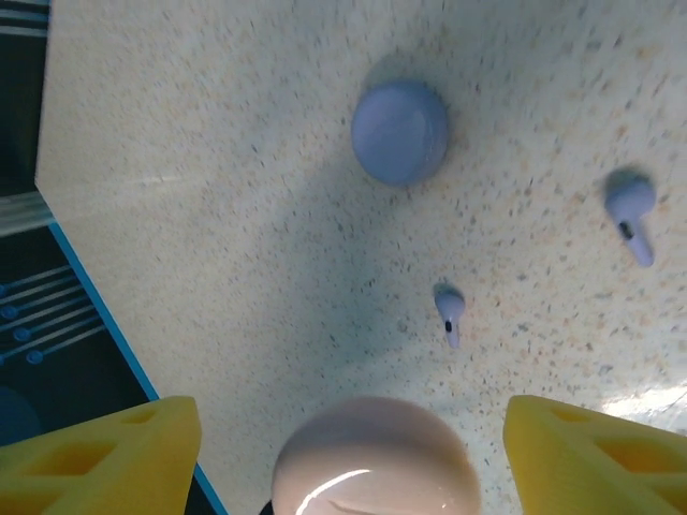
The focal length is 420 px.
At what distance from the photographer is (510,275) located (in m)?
0.201

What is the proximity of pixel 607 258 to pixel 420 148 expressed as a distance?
0.298ft

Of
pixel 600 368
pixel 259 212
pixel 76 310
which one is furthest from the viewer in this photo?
pixel 76 310

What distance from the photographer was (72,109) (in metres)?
0.446

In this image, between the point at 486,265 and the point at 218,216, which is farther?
the point at 218,216

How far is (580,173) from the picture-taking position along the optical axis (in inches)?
6.62

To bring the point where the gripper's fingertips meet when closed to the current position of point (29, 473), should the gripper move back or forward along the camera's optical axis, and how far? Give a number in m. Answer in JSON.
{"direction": "back", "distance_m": 0.029}

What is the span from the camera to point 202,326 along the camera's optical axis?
1.384ft

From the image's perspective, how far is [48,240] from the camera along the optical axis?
65.8 centimetres

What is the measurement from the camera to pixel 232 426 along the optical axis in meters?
0.456

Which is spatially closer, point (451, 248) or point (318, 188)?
point (451, 248)

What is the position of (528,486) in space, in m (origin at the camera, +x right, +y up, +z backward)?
(0.037, -0.045, -0.083)

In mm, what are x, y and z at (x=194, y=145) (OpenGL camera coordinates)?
(-117, 91, -327)

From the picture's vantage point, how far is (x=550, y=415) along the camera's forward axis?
0.078 metres

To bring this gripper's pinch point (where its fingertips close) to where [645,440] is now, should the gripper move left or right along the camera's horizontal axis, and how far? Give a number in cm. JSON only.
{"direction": "right", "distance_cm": 4.9}

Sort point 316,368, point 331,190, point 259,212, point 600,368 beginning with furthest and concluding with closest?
1. point 316,368
2. point 259,212
3. point 331,190
4. point 600,368

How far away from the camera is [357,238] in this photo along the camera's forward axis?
0.833ft

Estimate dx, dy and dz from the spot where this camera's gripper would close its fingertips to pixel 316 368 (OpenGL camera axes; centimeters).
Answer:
(-2.4, -4.8, -23.2)

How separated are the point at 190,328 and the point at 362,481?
15.25 inches

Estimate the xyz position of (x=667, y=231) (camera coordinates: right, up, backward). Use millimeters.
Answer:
(121, 12, -156)

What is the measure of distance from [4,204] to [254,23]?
0.580 meters

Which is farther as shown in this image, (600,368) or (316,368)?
(316,368)

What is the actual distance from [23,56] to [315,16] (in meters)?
0.393

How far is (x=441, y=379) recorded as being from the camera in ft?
0.818

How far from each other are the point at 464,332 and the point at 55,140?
53.3 cm

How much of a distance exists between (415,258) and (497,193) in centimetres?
5.8

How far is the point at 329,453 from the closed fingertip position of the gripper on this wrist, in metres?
0.010
